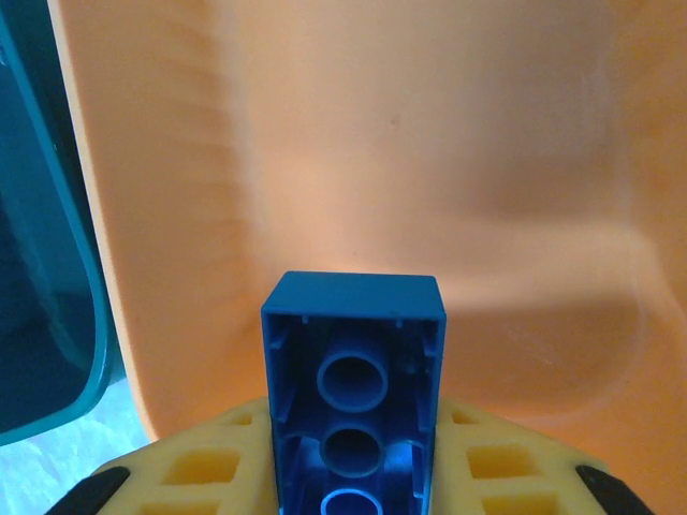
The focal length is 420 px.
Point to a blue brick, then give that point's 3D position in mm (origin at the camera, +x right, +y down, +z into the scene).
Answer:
[354, 386], at (2, 23, 78)

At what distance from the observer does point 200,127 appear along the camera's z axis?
6.42 inches

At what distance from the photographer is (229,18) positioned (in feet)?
0.548

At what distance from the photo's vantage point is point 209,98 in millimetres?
167

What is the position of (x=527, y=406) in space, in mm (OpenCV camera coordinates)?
(61, 48, 140)

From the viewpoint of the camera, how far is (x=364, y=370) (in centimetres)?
8.0

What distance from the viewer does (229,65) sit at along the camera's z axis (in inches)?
6.67

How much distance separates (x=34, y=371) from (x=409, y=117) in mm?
249

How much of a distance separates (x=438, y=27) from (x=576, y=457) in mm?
129

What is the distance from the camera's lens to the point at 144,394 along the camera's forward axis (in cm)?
13.6

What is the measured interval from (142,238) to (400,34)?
0.111m

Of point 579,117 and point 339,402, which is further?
point 579,117

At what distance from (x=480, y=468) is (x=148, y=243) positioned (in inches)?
4.81

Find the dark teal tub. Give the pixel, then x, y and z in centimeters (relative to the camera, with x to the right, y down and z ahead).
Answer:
(32, 215), at (-19.0, -2.9, 25.5)

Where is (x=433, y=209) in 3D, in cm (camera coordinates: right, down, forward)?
(3.1, -1.8, 14.7)

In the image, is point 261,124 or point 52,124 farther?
point 261,124

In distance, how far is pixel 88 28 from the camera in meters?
0.132

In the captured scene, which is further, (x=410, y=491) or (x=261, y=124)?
(x=261, y=124)

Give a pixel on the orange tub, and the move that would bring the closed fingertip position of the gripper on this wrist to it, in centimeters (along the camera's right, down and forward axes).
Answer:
(429, 140), offset (2.9, -7.7, 5.0)

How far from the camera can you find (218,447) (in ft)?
0.230
